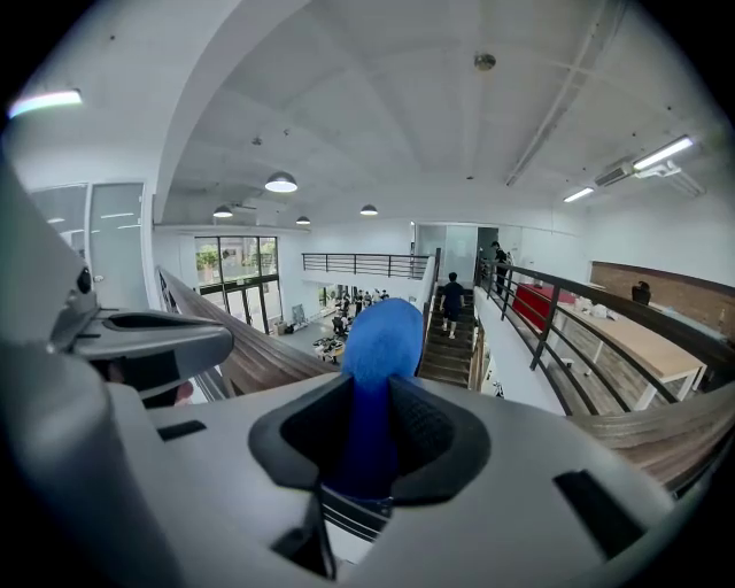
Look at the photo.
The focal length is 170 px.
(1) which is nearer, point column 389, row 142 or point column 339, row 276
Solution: point column 389, row 142
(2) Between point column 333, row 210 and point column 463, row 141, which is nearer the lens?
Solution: point column 463, row 141
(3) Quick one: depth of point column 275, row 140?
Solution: 2.74 m
